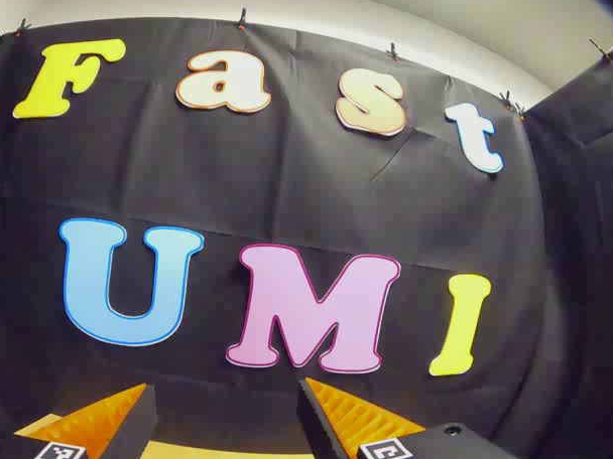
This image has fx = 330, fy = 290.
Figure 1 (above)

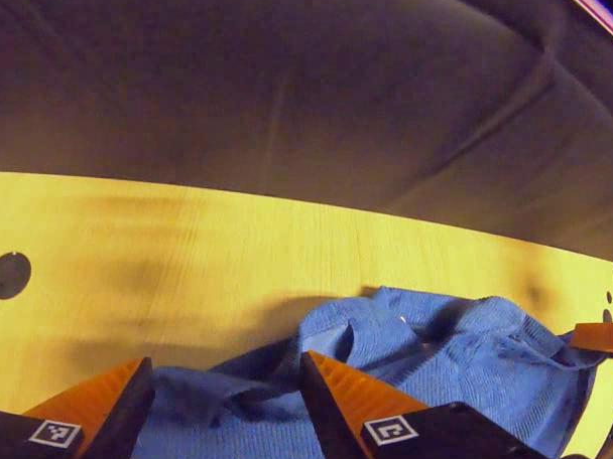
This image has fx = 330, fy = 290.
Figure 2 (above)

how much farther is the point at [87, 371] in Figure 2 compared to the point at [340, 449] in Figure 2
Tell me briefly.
Around 0.126 m deeper.

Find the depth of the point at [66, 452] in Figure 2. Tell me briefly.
Around 0.041 m.

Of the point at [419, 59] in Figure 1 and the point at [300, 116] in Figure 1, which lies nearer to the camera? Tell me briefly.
The point at [300, 116] in Figure 1 is nearer the lens.

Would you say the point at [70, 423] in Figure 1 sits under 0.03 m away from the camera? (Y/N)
N

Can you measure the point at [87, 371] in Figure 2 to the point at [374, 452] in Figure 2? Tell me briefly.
Around 0.262 m, point to point.

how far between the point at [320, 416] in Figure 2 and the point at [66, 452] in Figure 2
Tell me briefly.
Close to 0.090 m.

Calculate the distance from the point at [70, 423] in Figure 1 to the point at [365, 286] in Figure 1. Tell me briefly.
roughly 0.677 m

